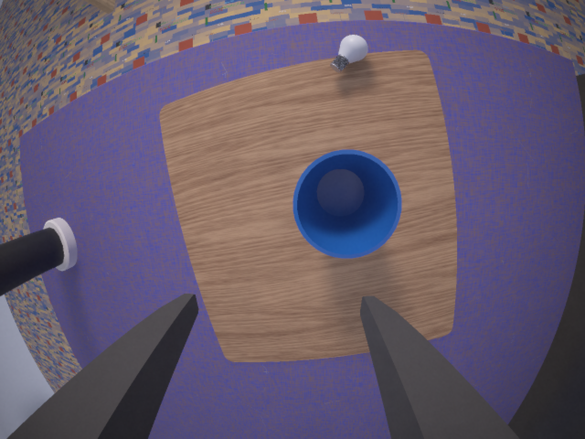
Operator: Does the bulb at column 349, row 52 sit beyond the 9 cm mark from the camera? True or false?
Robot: True.
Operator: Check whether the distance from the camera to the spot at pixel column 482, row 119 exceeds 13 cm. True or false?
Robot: True.
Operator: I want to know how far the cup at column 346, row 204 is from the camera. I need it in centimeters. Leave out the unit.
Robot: 25.6
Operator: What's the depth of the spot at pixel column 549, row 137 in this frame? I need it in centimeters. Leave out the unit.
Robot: 20.9
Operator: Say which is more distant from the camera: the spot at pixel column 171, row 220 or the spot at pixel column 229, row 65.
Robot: spot at pixel column 171, row 220
